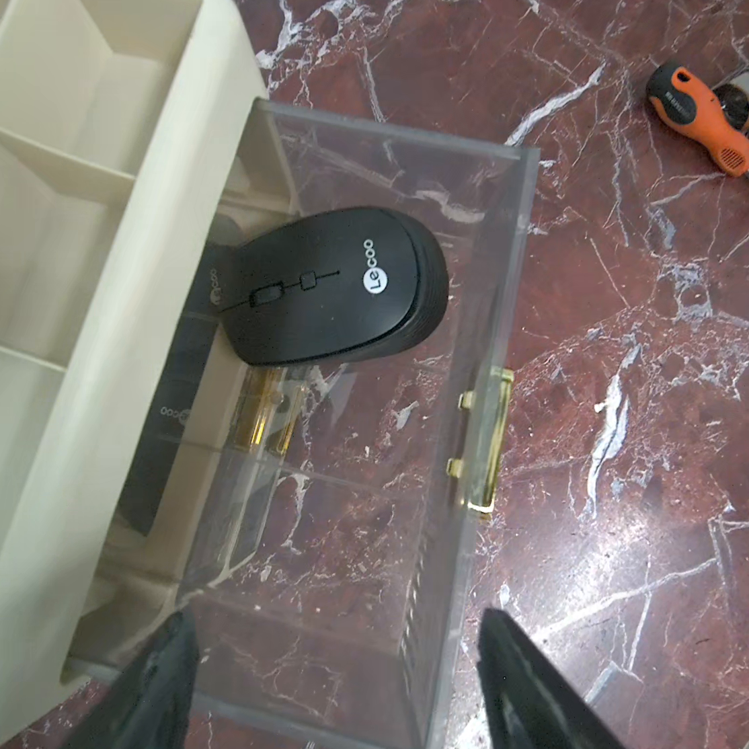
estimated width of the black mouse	5.6 cm
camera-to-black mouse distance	18.3 cm
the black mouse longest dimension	9.8 cm
